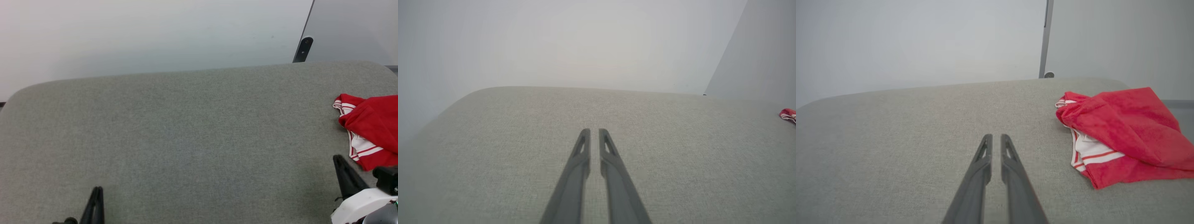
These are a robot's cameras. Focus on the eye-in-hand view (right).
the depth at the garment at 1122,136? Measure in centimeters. 23.0 centimeters.
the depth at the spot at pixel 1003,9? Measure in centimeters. 51.5 centimeters.
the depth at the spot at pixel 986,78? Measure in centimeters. 68.2 centimeters.
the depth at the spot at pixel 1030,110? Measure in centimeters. 33.3 centimeters.
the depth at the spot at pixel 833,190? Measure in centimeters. 23.4 centimeters.
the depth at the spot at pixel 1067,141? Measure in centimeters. 26.5 centimeters.
